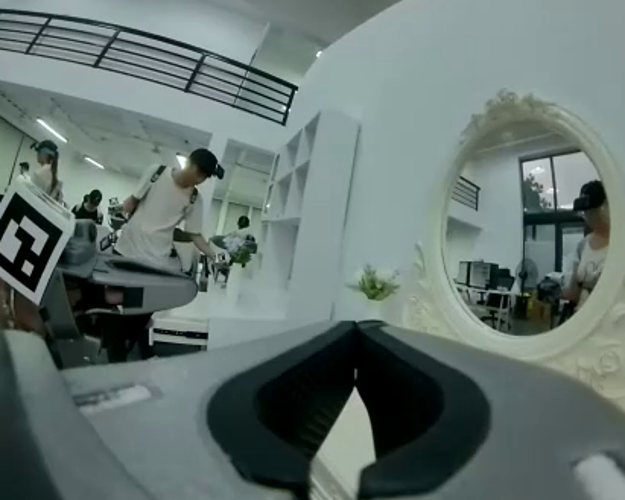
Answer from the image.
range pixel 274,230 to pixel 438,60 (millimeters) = 1537
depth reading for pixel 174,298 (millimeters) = 204
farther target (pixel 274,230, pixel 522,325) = pixel 274,230
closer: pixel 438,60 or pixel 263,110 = pixel 438,60
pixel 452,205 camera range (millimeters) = 632
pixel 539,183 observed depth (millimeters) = 388
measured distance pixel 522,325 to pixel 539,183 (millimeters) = 363
